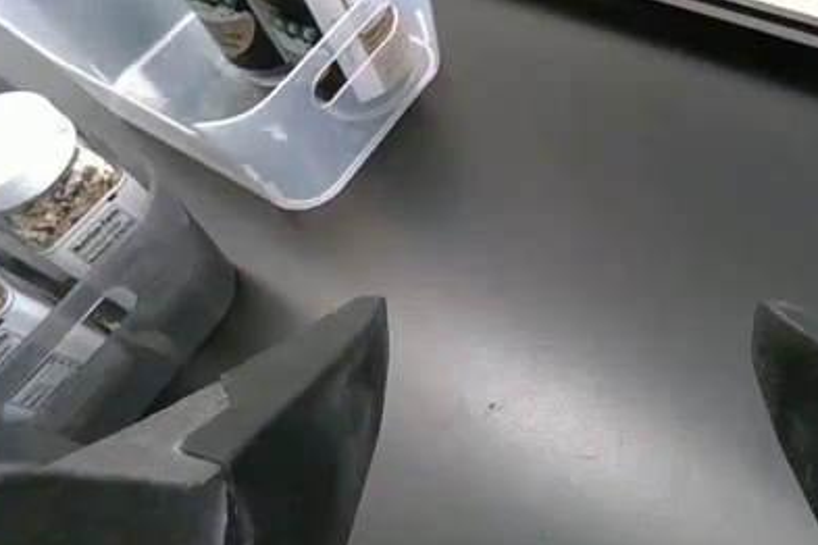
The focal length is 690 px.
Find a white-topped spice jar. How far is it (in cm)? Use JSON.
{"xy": [15, 167], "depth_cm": 22.9}
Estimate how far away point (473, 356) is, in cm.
29.2
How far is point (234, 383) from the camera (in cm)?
7.5
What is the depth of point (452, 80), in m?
0.379
